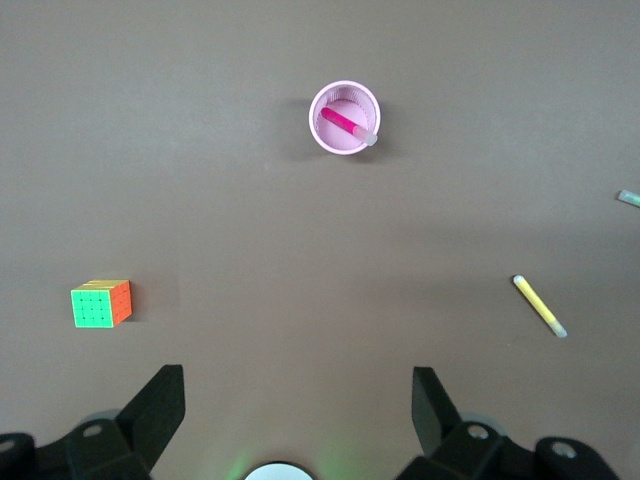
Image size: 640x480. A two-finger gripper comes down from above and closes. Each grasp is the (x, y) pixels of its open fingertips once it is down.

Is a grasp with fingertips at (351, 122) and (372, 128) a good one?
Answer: No

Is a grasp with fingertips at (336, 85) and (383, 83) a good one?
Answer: No

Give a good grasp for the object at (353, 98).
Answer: [[336, 137], [395, 120]]

